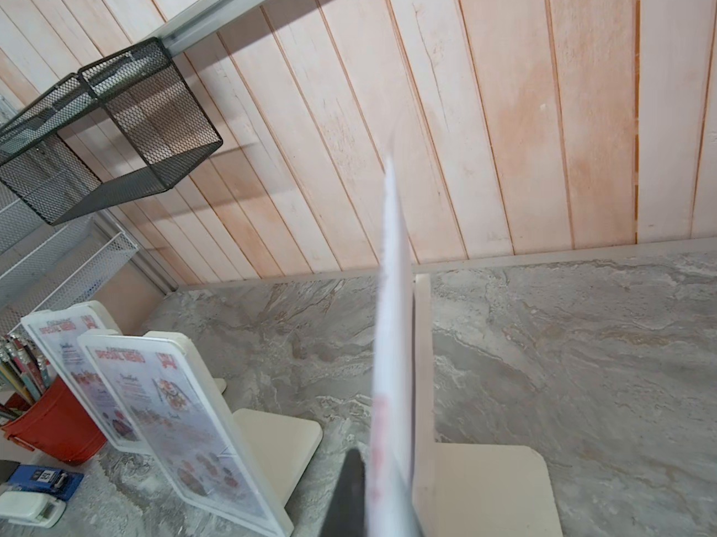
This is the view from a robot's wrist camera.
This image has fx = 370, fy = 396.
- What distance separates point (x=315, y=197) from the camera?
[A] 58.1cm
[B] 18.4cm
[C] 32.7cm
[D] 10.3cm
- A
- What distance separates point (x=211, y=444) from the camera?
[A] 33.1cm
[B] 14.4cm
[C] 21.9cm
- A
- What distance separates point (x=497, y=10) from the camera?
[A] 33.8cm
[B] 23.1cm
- A
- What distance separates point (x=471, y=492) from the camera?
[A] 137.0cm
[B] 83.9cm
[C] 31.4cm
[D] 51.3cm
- C
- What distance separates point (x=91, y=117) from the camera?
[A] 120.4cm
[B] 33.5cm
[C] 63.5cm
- C
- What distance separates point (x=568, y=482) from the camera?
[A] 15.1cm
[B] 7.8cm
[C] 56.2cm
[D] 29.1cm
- D
